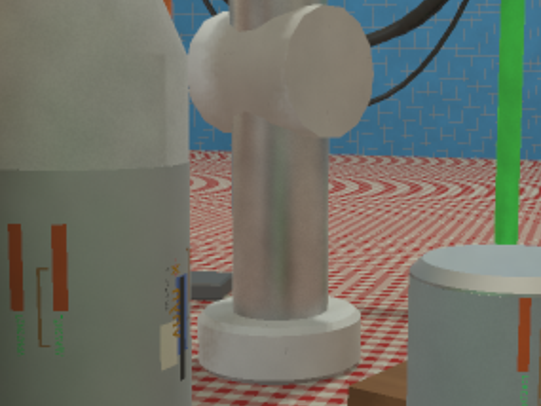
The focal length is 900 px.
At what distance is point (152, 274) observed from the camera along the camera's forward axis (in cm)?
29.4

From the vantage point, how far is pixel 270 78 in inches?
20.50

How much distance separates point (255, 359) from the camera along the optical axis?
54.0 centimetres

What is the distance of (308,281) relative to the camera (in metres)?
0.559

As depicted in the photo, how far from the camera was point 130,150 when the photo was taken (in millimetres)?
285

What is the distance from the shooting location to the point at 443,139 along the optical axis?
98.26 inches

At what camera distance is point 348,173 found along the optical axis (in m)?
1.982
